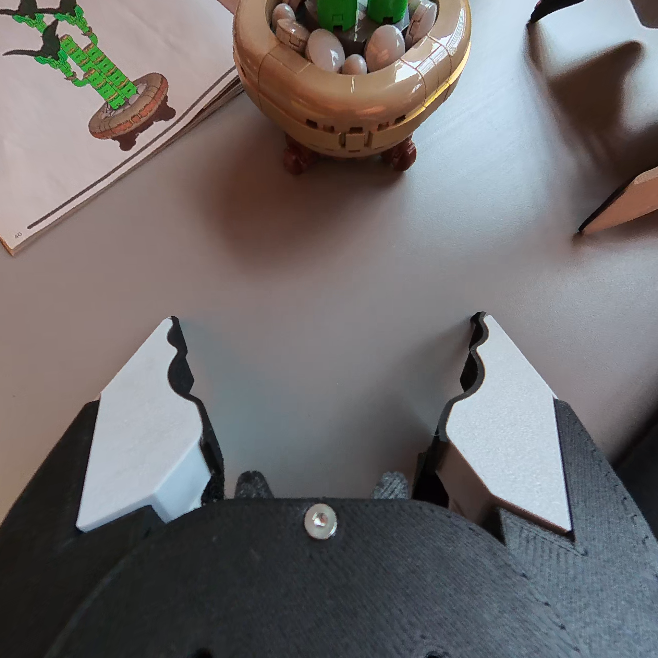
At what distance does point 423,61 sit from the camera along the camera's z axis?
0.352 feet

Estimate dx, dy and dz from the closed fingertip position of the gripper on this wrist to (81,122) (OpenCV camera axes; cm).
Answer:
(-15.1, -11.2, 1.6)

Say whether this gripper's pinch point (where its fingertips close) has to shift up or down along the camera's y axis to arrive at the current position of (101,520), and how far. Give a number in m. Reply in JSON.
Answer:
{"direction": "down", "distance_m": 0.052}

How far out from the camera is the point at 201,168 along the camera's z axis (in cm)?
16.1

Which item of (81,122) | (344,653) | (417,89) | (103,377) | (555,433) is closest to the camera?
(344,653)

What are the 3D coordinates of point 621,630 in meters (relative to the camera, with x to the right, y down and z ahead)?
(0.044, 0.045, 0.041)

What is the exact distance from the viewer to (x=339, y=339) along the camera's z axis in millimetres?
140

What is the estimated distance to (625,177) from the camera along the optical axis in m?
0.156

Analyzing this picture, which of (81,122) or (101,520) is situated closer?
(101,520)

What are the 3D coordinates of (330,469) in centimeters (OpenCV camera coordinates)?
(0.1, 6.5, 12.8)

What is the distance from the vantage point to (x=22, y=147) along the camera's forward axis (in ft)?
0.543

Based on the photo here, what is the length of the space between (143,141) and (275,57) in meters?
0.105

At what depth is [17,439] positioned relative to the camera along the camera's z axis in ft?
0.435

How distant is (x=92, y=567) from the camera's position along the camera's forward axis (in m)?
0.048

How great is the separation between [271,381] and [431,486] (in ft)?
0.288

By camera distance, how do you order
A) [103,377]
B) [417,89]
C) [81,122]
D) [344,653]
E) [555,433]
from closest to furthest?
1. [344,653]
2. [555,433]
3. [417,89]
4. [103,377]
5. [81,122]

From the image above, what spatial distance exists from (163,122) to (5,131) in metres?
0.098

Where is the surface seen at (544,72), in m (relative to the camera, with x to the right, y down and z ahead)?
(0.134, -0.160, 0.172)

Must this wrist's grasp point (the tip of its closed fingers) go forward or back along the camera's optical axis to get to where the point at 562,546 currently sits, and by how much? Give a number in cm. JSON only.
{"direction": "back", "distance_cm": 10.3}

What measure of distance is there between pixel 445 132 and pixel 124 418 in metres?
0.208

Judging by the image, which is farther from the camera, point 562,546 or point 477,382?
point 477,382

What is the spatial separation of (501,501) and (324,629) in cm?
4.0

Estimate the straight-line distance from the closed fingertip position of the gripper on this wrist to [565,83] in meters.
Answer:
0.201

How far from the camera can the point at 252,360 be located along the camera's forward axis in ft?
0.455

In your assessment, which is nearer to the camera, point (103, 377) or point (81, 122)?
point (103, 377)

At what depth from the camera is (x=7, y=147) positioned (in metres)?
0.166

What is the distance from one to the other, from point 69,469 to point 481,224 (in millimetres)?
190
